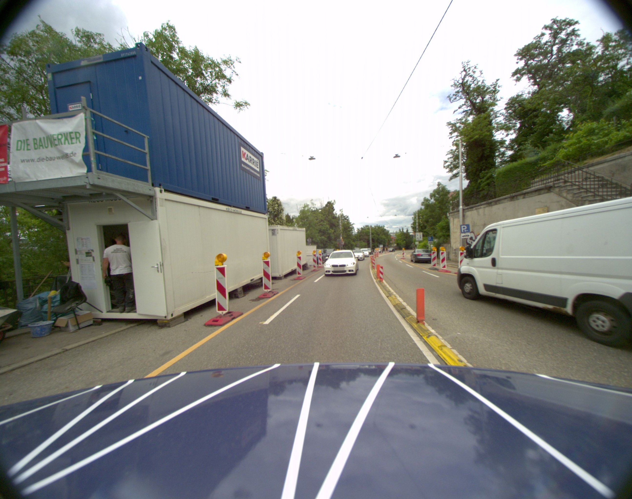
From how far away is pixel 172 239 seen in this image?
5.00 metres

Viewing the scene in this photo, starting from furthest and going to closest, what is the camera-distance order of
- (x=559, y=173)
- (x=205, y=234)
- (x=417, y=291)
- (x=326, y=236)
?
(x=326, y=236) > (x=559, y=173) > (x=417, y=291) > (x=205, y=234)

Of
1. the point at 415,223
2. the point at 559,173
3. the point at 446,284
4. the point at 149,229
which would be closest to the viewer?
the point at 149,229

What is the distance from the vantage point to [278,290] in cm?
949

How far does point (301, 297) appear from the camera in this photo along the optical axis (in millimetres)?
7891

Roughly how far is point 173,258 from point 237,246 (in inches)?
111

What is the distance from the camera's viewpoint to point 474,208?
54.9 feet

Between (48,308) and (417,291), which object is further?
(417,291)

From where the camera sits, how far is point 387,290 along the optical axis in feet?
26.4

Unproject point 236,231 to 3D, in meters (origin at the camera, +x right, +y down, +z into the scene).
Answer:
(-2.80, -0.69, 7.67)

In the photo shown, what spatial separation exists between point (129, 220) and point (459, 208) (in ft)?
80.3

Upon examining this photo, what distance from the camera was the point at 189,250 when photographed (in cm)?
550

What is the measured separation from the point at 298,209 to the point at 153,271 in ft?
107

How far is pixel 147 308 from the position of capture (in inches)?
181

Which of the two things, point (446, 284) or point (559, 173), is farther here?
point (559, 173)

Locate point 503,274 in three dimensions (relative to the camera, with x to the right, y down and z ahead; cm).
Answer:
(420, 51, 502)

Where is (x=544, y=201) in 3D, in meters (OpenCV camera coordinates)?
(10.69, -2.39, 10.44)

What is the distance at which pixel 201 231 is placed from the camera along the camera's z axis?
19.7 ft

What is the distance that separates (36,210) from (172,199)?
245 cm

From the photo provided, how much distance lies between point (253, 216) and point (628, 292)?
30.4 feet

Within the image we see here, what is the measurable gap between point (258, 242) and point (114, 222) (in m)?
5.01

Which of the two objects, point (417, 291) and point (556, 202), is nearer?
point (417, 291)

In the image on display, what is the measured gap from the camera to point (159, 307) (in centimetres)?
453
